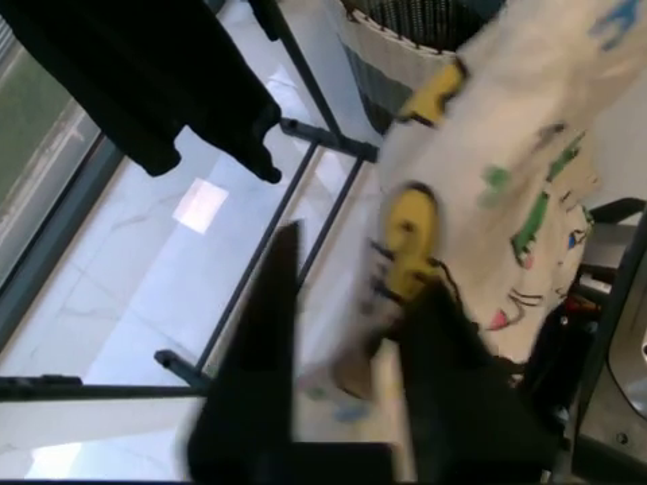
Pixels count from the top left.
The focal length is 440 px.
- sensor-to-point at (644, 151) distance: 1.07 m
- depth at the point at (233, 276): 1.22 m
- sensor-to-point at (209, 293) distance: 1.23 m
- depth to the point at (283, 181): 1.25 m
